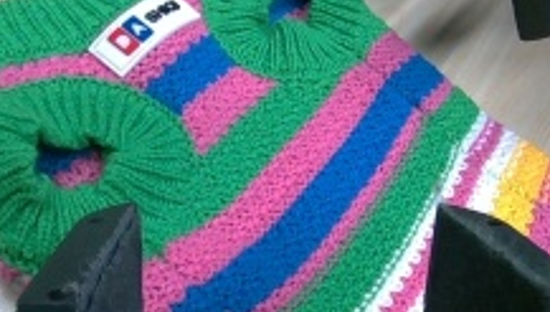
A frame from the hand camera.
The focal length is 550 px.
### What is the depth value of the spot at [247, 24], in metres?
~0.195 m

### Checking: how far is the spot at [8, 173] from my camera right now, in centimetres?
~12.2 cm

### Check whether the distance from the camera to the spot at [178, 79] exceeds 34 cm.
No

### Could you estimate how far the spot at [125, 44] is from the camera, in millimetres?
~165 mm

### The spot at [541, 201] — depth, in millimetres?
~194 mm

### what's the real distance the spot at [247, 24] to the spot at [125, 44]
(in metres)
~0.048 m

